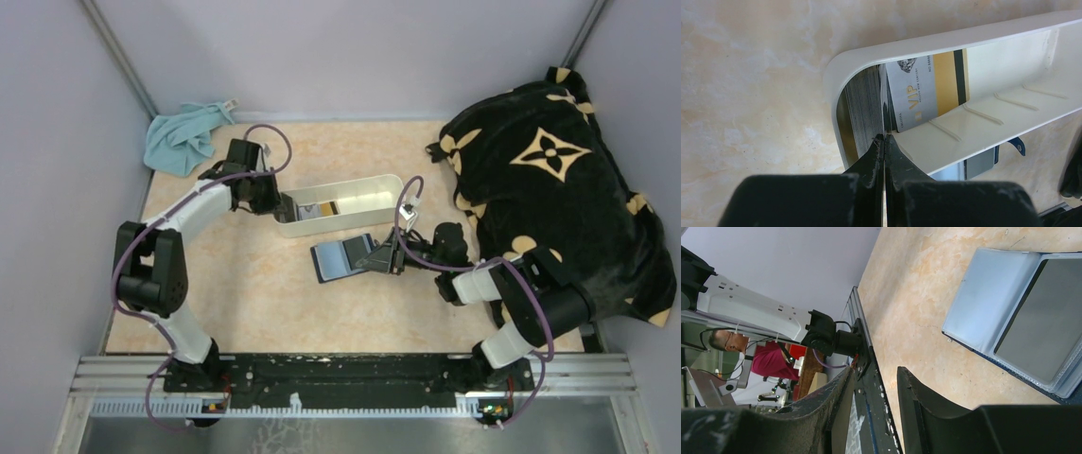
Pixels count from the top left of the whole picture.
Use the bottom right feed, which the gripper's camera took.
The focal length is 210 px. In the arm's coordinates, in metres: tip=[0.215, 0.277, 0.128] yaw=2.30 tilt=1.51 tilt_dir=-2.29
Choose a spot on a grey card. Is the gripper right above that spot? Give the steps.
Grey card: at (1045, 321)
Where the gripper would land: (984, 394)
Gap right in the picture ≈ 0.077 m
Gap up in the picture ≈ 0.031 m
Picture right, in the arm's axes = (cos(yaw), sin(yaw)) = (cos(2.30), sin(2.30)) = (-0.666, 0.746)
Picture up, in the arm's axes = (-sin(yaw), cos(yaw)) = (-0.746, -0.666)
Move = gap right * picture right + gap up * picture up = 0.077 * (-0.666, 0.746) + 0.031 * (-0.746, -0.666) = (-0.074, 0.037) m
Goal = tip + move = (0.215, 0.277) + (-0.074, 0.037) = (0.141, 0.314) m
Distance to move = sqrt((-0.074)^2 + 0.037^2) = 0.083 m
Lined up (within 0.02 m)? 0.083 >= 0.02, so no
